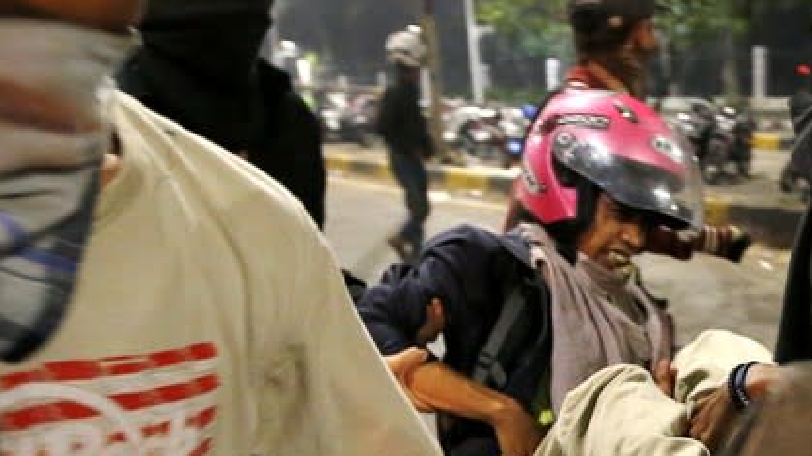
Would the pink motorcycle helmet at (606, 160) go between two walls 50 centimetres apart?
yes
